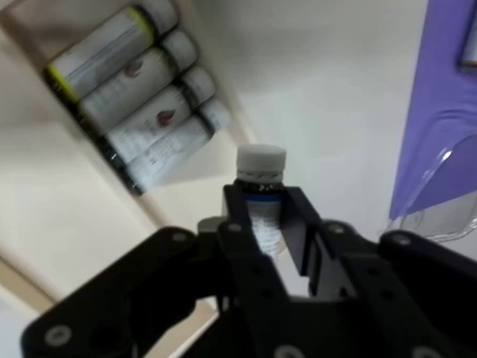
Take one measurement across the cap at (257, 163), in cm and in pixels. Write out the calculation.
Real size ≈ 2.2 cm
Endpoints: (236, 162), (284, 165)
Size in pixels = sqrt((284 - 236)^2 + (165 - 162)^2) = 48 px
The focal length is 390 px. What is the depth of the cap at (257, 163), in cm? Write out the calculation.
Distance from the camera = focal length * real size / size in pixels = 390 * 2.2 / 48 = 17.9 cm
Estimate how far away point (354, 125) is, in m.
0.348
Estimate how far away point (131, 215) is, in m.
0.271
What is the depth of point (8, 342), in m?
0.263
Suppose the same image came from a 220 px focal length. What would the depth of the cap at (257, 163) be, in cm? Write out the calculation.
Distance from the camera = focal length * real size / size in pixels = 220 * 2.2 / 48 = 10.1 cm
